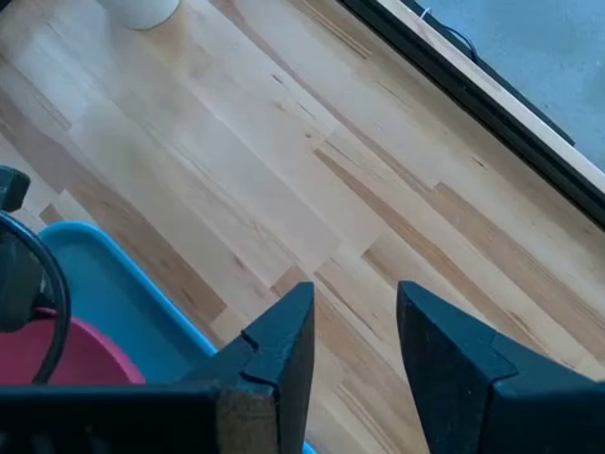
Operator: Tell me how far into the scene the surface at x=324, y=106 sits, measured from the camera. Roughly is fine. Reply in plain English.
Robot: About 44 centimeters.
Operator: How far back from the lens is the surface at x=193, y=355? Roughly is fine. Reply in plain English.
Robot: Roughly 43 centimeters from the viewpoint.
Operator: Tell me how far into the scene the surface at x=571, y=110 sits, measured from the camera. Roughly is fine. Reply in plain English.
Robot: The depth is 121 centimeters.
Operator: For the log: distance between the surface at x=71, y=82 and the surface at x=388, y=54? Roughly is fine. Reply in plain English.
Robot: The distance is about 37 centimeters.
Operator: For this image, is the surface at x=150, y=208 less than 20 centimeters away from the camera?
Robot: No
